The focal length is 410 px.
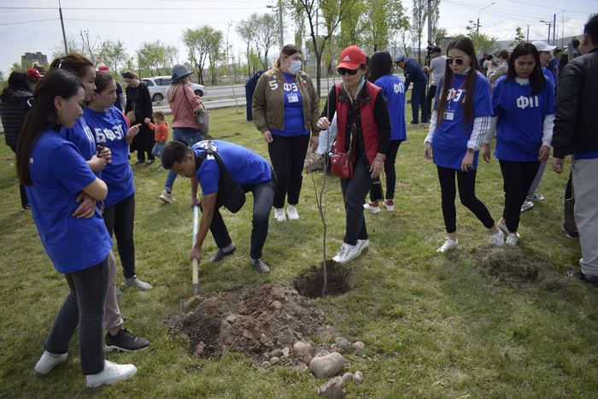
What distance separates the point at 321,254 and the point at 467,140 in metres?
1.87

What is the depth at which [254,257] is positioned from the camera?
4.25 metres

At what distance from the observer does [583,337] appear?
9.59 feet

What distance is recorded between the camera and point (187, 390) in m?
2.66

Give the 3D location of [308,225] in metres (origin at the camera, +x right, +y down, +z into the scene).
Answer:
(0.13, 0.33, 5.32)

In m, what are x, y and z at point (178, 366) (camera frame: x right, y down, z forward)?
(-0.84, 1.17, 2.88)

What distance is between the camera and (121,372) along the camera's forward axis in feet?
9.16

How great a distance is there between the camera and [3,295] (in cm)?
406

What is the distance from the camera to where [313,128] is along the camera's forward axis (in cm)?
524

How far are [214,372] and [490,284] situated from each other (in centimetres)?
247

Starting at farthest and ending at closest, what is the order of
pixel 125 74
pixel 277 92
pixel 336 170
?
pixel 125 74, pixel 277 92, pixel 336 170

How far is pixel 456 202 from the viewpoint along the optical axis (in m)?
5.78

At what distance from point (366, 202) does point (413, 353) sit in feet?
10.8

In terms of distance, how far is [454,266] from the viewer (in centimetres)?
405

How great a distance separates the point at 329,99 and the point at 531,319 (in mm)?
2537

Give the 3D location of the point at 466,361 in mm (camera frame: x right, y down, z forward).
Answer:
(1117, 1086, 2771)

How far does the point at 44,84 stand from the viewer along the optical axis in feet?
7.15

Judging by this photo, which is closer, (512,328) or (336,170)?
(512,328)

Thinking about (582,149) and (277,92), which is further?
(277,92)

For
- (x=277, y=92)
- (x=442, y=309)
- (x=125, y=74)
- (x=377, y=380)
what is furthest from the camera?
(x=125, y=74)

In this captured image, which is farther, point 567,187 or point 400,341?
point 567,187

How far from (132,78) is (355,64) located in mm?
5683

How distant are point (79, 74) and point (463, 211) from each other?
15.0 ft
